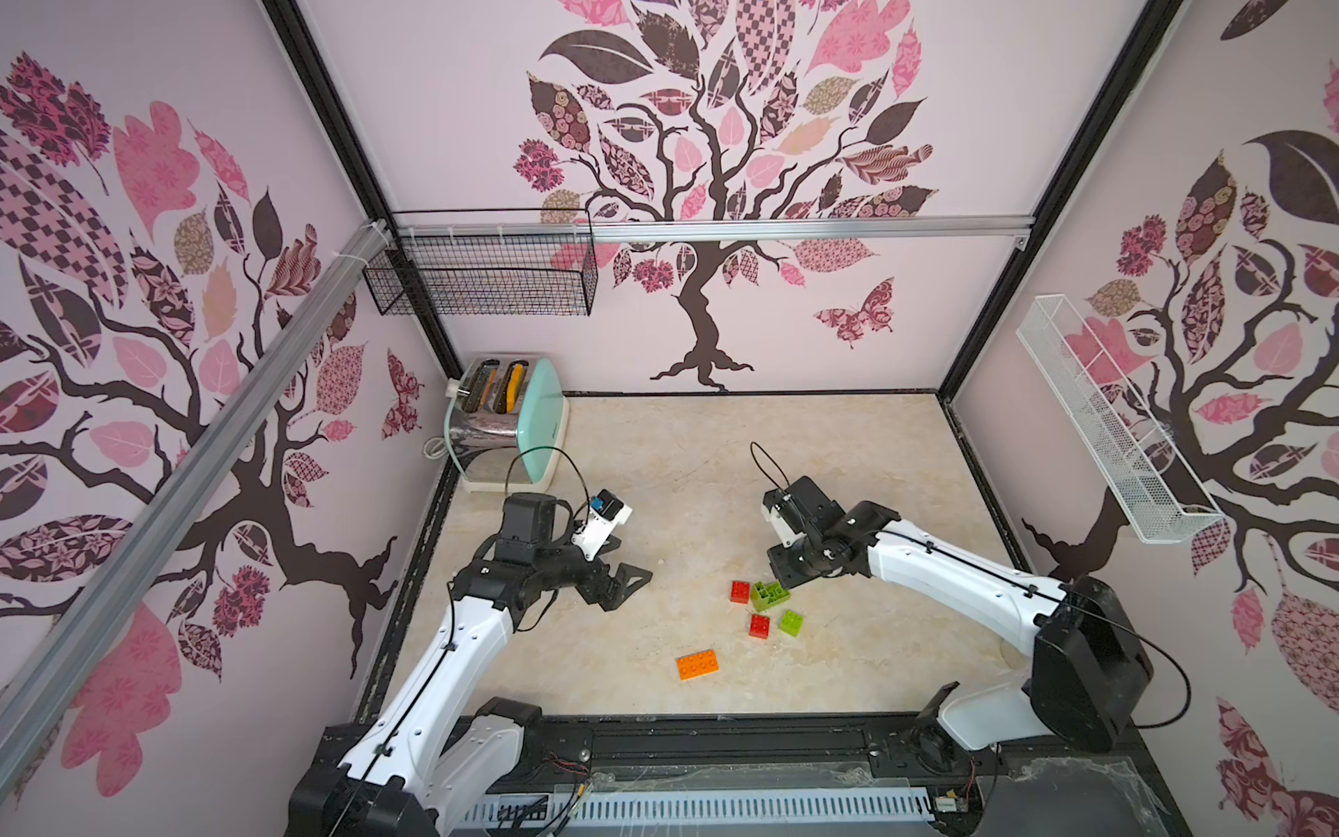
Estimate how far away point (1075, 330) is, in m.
0.87
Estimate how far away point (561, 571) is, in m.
0.67
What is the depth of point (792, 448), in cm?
113.8
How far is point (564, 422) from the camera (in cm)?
115.3
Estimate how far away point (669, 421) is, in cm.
119.4
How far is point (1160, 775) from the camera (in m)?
0.74
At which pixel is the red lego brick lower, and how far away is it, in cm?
(760, 626), 85.9 cm
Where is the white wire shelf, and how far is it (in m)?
(1102, 416), 0.821 m
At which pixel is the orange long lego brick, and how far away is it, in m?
(698, 664), 0.830 m
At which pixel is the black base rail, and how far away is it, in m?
(937, 750), 0.652 m
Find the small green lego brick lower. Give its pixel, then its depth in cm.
(792, 623), 86.6 cm
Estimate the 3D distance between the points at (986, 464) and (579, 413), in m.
0.94
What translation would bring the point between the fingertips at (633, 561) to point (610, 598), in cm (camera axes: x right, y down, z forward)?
-2.2, 2.8, -9.4
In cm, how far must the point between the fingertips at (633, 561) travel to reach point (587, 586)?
10.2
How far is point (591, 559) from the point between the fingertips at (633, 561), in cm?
10.6
